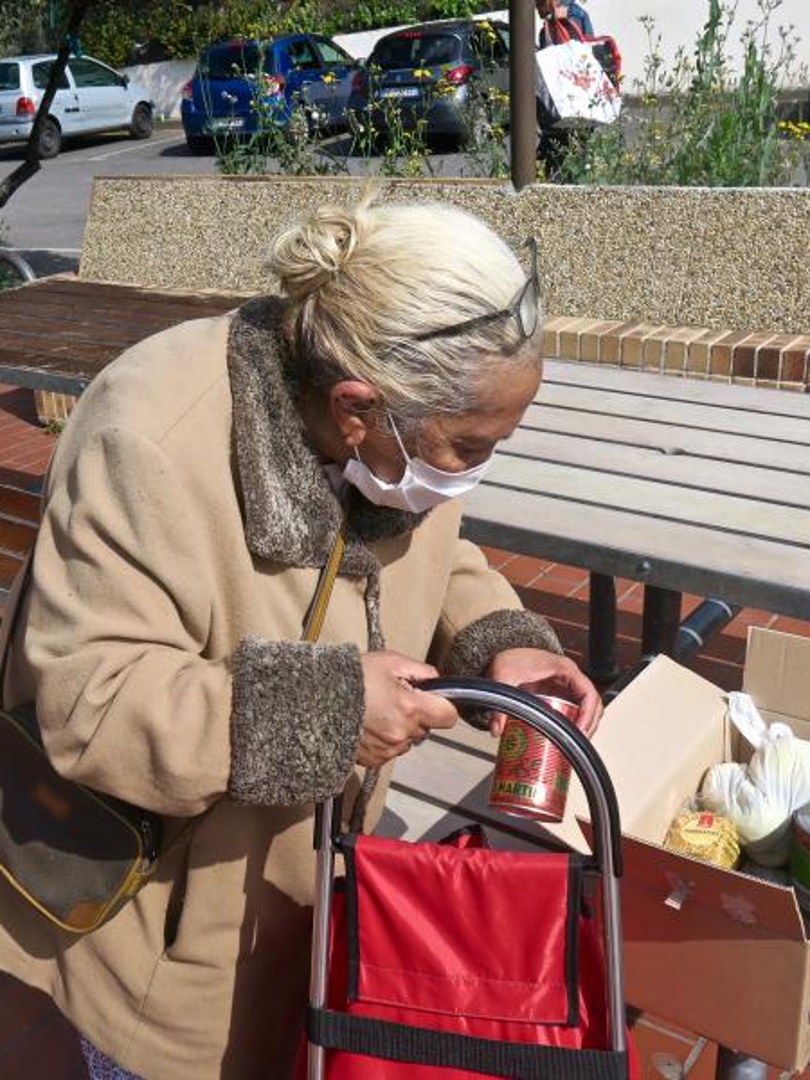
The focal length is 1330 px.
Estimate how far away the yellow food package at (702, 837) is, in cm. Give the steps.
Opposite edges: (668, 828), (741, 851)
Real size ≈ 11.9 cm
Apparent size = √((741 - 668)² + (851 - 828)²) = 77 px
Distance from the camera = focal length · real size / apparent size = 1330 · 11.9 / 77 = 205.5 cm
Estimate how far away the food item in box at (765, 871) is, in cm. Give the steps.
Opposite edges: (738, 866), (791, 874)
Real size ≈ 8.4 cm
Apparent size = √((791 - 738)² + (874 - 866)²) = 54 px
Distance from the camera = focal length · real size / apparent size = 1330 · 8.4 / 54 = 206.9 cm
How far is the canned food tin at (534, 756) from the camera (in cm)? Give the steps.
Opposite edges: (547, 696), (524, 818)
Real size ≈ 16.0 cm
Apparent size = √((547 - 524)² + (818 - 696)²) = 124 px
Distance from the camera = focal length · real size / apparent size = 1330 · 16.0 / 124 = 171.6 cm
